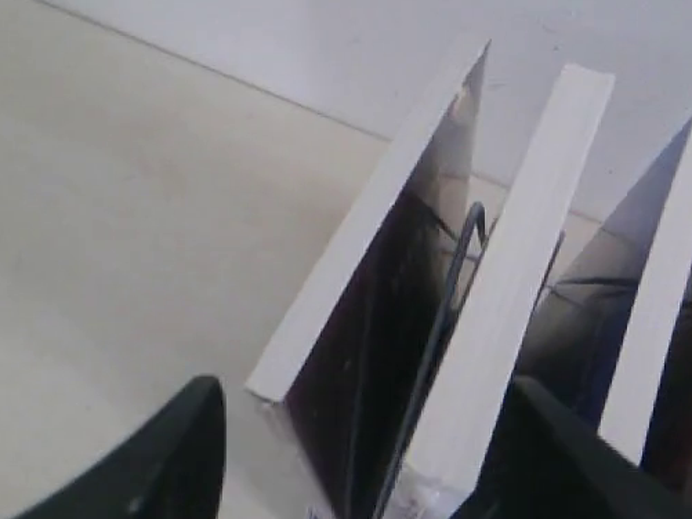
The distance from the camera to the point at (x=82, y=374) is thirty-nine centimetres.
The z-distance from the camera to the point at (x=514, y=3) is thirty-four centimetres.
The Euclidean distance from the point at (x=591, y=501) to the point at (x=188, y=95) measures forty-six centimetres.
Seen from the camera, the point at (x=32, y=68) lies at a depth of fifty-one centimetres.
